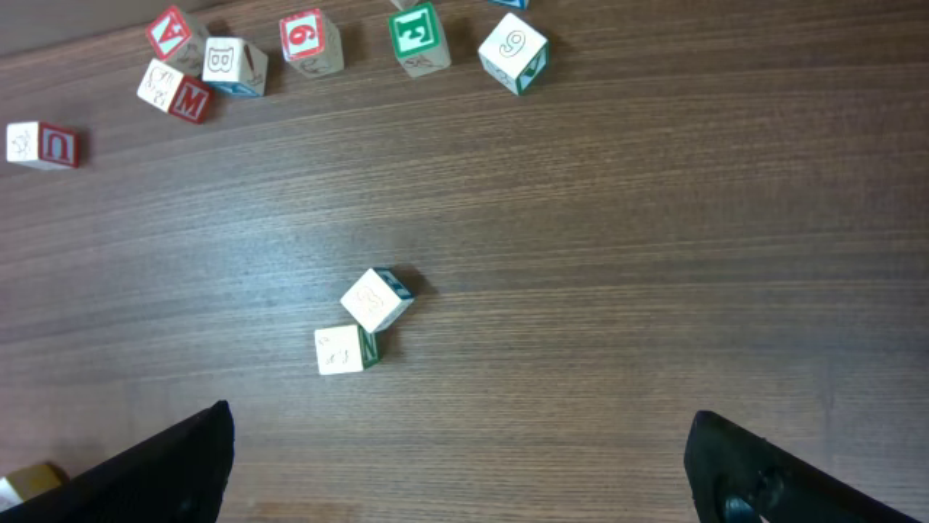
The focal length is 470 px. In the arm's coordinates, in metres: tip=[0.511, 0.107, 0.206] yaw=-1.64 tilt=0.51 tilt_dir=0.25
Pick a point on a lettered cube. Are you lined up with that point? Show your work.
Lettered cube: pixel (39, 143)
Spot straight below the gripper: (519, 330)
Error right in the picture: about -0.359 m
Error up in the picture: about 0.134 m
Picture right, in the arm's axes = (cos(yaw), sin(yaw)) = (cos(-1.64), sin(-1.64)) = (-0.069, -0.998)
Picture up, in the arm's axes = (-sin(yaw), cos(yaw)) = (0.998, -0.069)
Move = error right * picture right + error up * picture up = -0.359 * (-0.069, -0.998) + 0.134 * (0.998, -0.069) = (0.159, 0.349) m
Target = tip + move = (0.511, 0.107) + (0.159, 0.349) = (0.670, 0.456) m
Length of the move = sqrt(0.159^2 + 0.349^2) = 0.384 m
Lined up (within 0.02 m)? 0.384 >= 0.02, so no
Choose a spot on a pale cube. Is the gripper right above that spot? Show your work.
Pale cube: pixel (237, 60)
Spot straight below the gripper: (519, 330)
Error right in the picture: about -0.188 m
Error up in the picture: about 0.180 m
Picture right, in the arm's axes = (cos(yaw), sin(yaw)) = (cos(-1.64), sin(-1.64)) = (-0.069, -0.998)
Picture up, in the arm's axes = (-sin(yaw), cos(yaw)) = (0.998, -0.069)
Move = error right * picture right + error up * picture up = -0.188 * (-0.069, -0.998) + 0.180 * (0.998, -0.069) = (0.193, 0.175) m
Target = tip + move = (0.511, 0.107) + (0.193, 0.175) = (0.704, 0.282) m
Length of the move = sqrt(0.193^2 + 0.175^2) = 0.261 m
Lined up (within 0.02 m)? 0.261 >= 0.02, so no
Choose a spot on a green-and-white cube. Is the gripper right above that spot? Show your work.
Green-and-white cube: pixel (346, 346)
Spot straight below the gripper: (519, 330)
Error right in the picture: about -0.107 m
Error up in the picture: about -0.010 m
Picture right, in the arm's axes = (cos(yaw), sin(yaw)) = (cos(-1.64), sin(-1.64)) = (-0.069, -0.998)
Picture up, in the arm's axes = (-sin(yaw), cos(yaw)) = (0.998, -0.069)
Move = error right * picture right + error up * picture up = -0.107 * (-0.069, -0.998) + (-0.010) * (0.998, -0.069) = (-0.003, 0.107) m
Target = tip + move = (0.511, 0.107) + (-0.003, 0.107) = (0.508, 0.214) m
Length of the move = sqrt((-0.003)^2 + 0.107^2) = 0.107 m
Lined up (within 0.02 m)? 0.107 >= 0.02, so no
